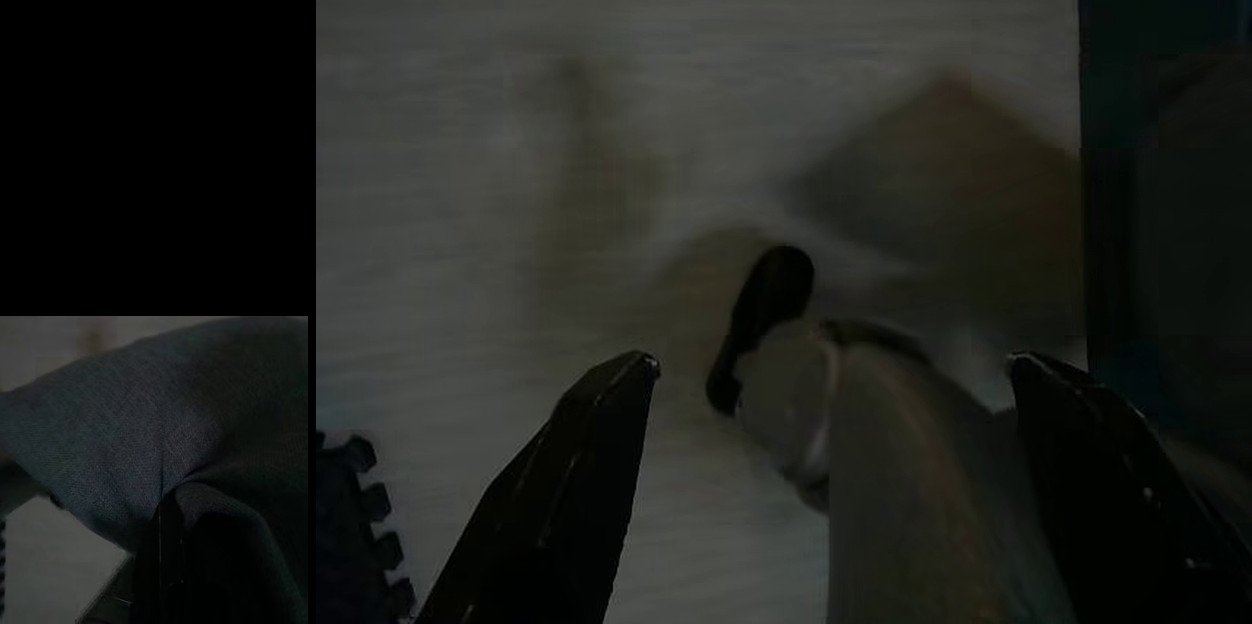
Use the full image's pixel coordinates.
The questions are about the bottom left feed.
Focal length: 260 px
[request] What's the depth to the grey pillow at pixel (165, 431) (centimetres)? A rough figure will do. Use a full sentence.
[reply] The depth at the grey pillow at pixel (165, 431) is 9 centimeters.
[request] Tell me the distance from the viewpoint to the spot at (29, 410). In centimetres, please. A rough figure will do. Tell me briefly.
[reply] The spot at (29, 410) is at a depth of 9 centimeters.
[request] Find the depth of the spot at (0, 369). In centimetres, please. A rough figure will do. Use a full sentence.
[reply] The estimated depth of the spot at (0, 369) from the camera is 91 centimeters.
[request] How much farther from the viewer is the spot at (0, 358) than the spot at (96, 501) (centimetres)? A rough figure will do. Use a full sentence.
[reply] The depth of the spot at (0, 358) exceeds that of the spot at (96, 501) by 80 centimeters.
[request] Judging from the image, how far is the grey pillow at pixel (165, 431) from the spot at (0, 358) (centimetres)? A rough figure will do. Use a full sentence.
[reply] Taking depth into account, the grey pillow at pixel (165, 431) and the spot at (0, 358) are 103 centimeters apart.
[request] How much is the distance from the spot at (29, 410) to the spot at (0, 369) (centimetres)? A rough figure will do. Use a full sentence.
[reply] Measured point to point, the spot at (29, 410) and the spot at (0, 369) are 100 centimeters apart.
